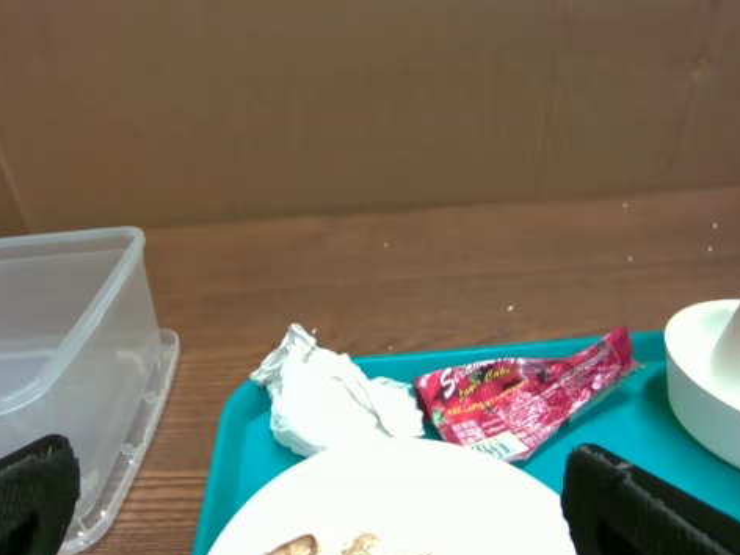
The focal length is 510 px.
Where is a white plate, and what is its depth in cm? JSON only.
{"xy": [424, 493], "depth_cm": 25.6}
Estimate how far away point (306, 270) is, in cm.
50.6
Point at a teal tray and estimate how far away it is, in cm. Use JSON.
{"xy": [629, 424], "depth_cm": 29.9}
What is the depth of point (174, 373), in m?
0.388
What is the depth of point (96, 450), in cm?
28.1
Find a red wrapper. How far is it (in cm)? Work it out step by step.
Location: (497, 402)
Edge pixels: (435, 425), (619, 382)
Size in the image = sqrt((619 - 435)^2 + (425 - 382)^2) = 189 px
Physical size ≈ 11.3 cm
Distance from the camera = focal length * physical size / size in the image = 510 * 11.3 / 189 = 30.5 cm
